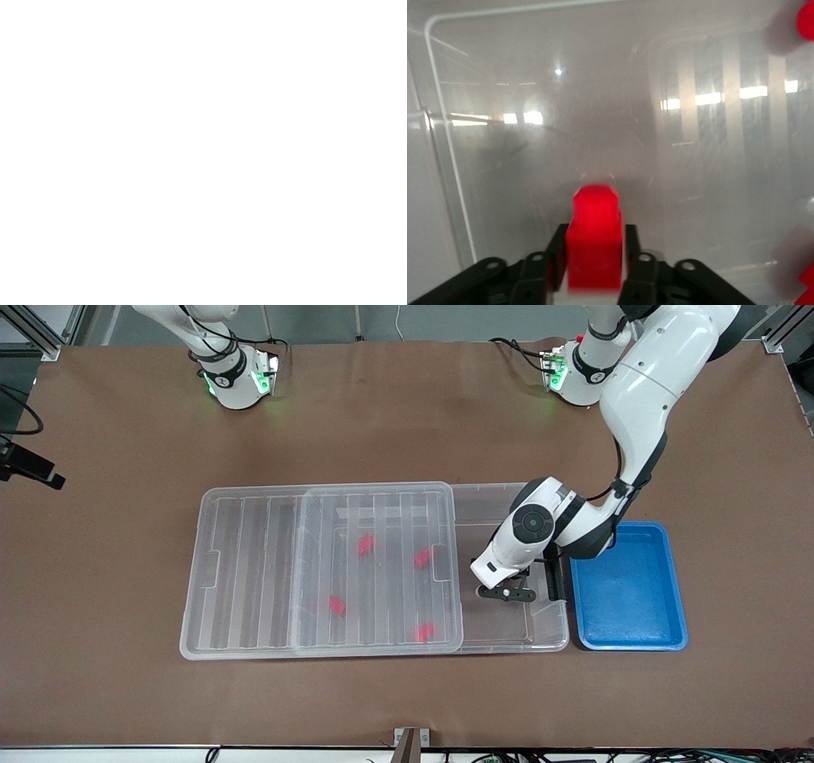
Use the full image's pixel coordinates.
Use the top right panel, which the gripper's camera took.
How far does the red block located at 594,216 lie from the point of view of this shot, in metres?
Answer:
around 0.137 m
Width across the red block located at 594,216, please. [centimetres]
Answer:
around 3.1 cm
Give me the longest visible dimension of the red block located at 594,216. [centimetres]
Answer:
around 5.8 cm
